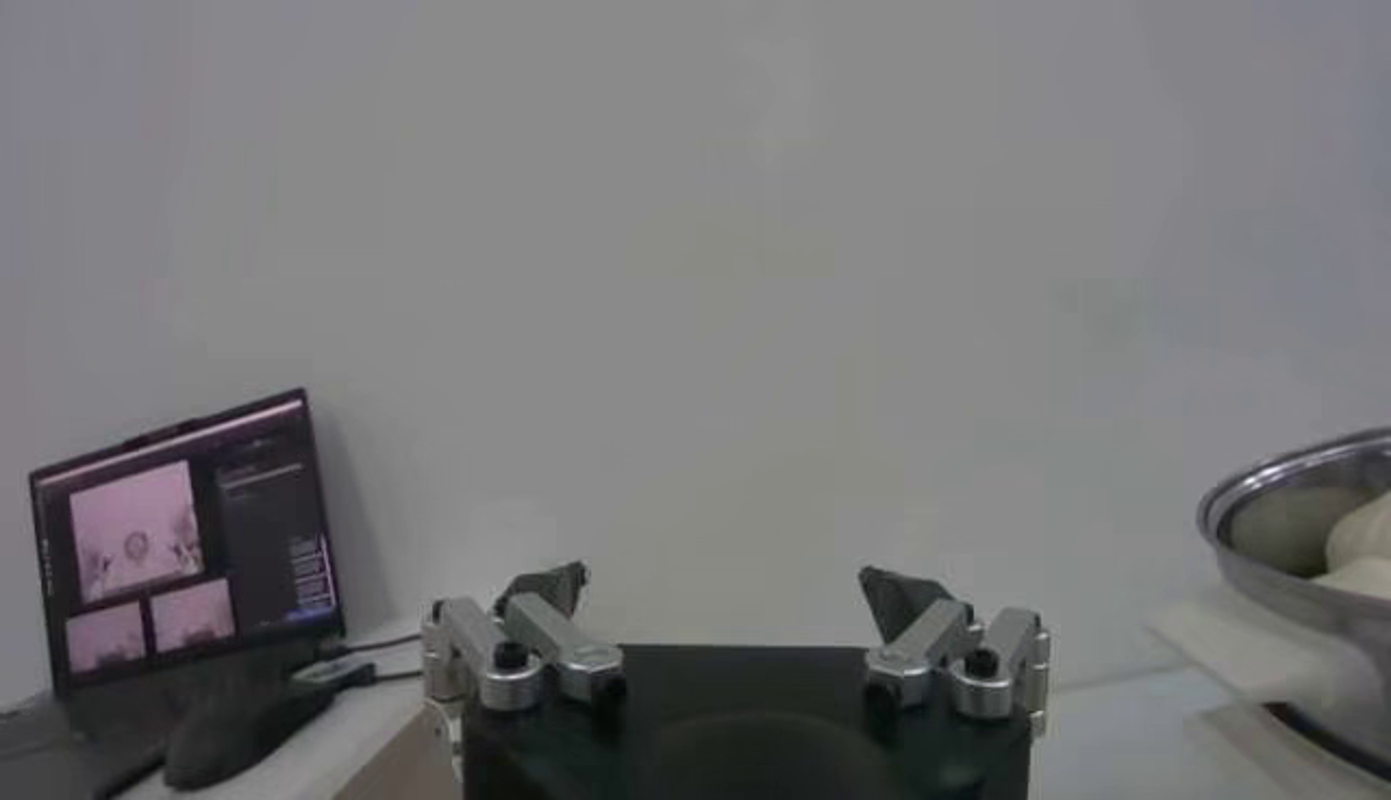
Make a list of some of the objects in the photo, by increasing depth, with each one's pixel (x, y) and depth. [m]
- metal pan: [1352, 470], 0.403 m
- black computer mouse: [222, 738], 0.429 m
- black laptop: [183, 566], 0.701 m

